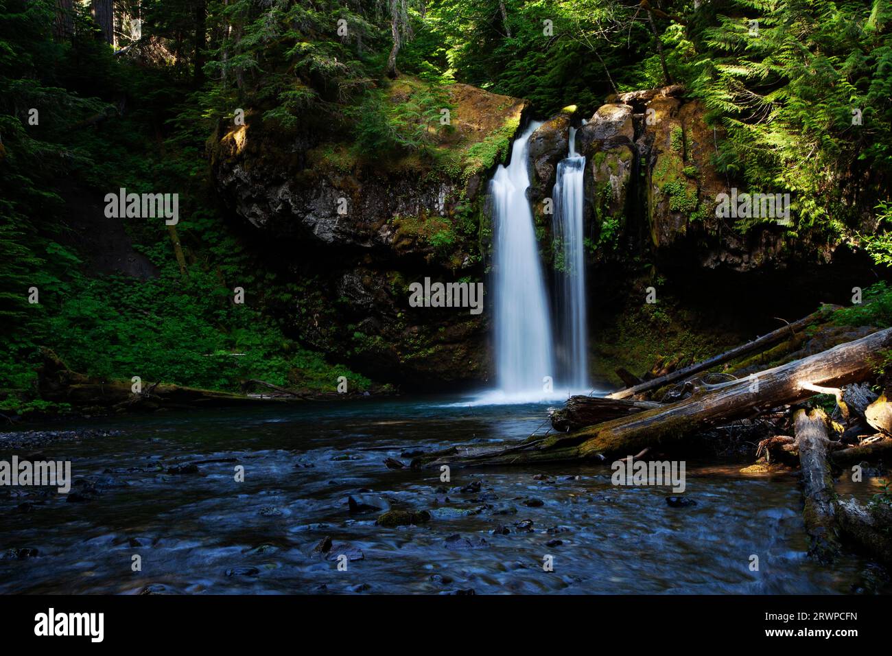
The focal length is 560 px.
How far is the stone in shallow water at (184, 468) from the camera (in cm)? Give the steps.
Edges: (166, 470), (198, 468)
Real size ≈ 37.7 cm
Size in the image = √((198 - 166)² + (470 - 468)²) = 32 px
Distance = focal length · real size / size in the image = 560 · 37.7 / 32 = 659.8 cm
